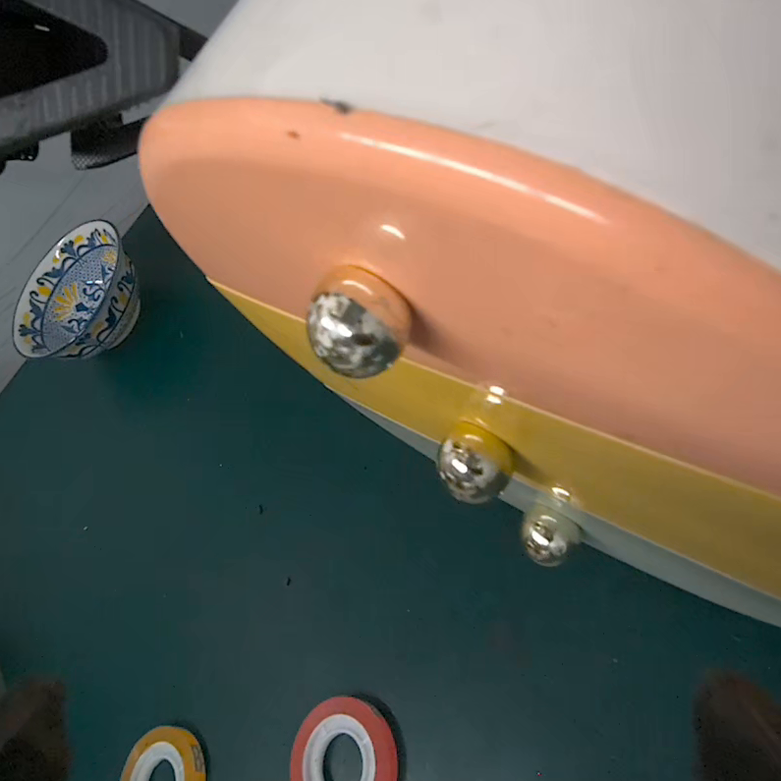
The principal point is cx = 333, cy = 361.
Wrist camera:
What would the coordinates of the shiny knob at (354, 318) be in the camera's reference frame (x right, y up, z backward), in cm? Answer: 0.0, 0.5, -11.1
